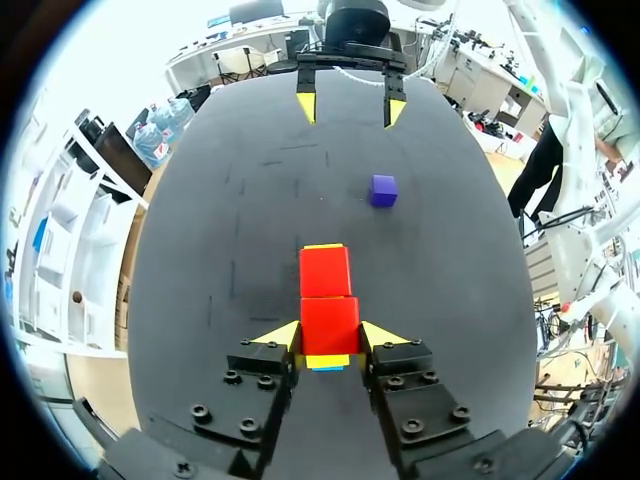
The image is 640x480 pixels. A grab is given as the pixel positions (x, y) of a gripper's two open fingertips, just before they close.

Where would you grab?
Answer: [[362, 194], [398, 195]]

